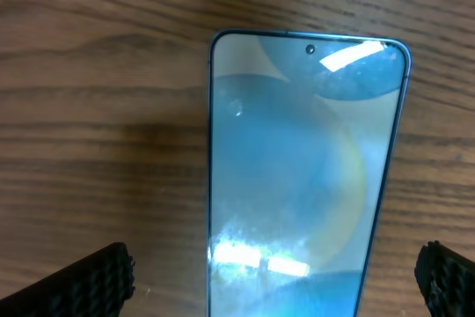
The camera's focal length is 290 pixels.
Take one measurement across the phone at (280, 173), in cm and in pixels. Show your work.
Physical span ≈ 7.4 cm
Endpoints: (208, 173), (386, 174)
Span in pixels = √((386 − 208)² + (174 − 173)²) = 178 px
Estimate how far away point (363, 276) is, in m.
0.135
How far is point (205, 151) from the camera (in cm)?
12.5
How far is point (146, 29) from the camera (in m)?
0.111
